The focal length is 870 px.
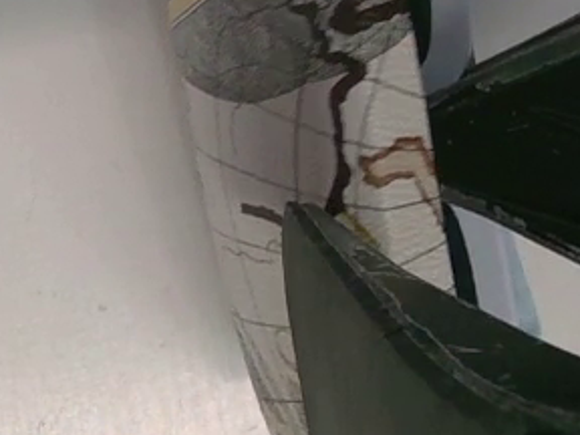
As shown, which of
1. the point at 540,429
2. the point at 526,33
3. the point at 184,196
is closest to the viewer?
the point at 540,429

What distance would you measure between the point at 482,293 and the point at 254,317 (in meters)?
0.06

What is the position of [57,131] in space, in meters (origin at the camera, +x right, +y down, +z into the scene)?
(-0.055, -0.020, 0.200)

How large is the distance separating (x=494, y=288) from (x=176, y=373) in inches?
3.17

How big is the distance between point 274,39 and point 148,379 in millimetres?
112

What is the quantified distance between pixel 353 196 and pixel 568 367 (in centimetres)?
6.4

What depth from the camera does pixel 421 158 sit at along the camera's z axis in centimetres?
14.5

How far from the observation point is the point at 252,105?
0.15 m

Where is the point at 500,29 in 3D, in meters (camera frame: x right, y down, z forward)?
(0.055, -0.051, 0.241)

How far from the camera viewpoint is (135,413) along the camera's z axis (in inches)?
8.92

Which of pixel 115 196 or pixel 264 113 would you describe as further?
pixel 115 196

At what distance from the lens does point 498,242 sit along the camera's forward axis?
212 mm

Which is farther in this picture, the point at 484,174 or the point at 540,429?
the point at 484,174

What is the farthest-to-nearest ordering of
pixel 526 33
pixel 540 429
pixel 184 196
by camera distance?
pixel 526 33, pixel 184 196, pixel 540 429

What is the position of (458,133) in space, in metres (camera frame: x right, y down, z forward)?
(0.035, -0.018, 0.195)

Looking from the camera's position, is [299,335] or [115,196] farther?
[115,196]

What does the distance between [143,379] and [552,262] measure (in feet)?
0.40

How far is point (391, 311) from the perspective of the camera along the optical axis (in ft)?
0.33

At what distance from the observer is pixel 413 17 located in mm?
182

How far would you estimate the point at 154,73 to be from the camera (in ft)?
0.68

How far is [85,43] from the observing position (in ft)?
0.65

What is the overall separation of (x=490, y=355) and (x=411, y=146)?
6.0cm

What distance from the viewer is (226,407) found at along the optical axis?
0.776ft
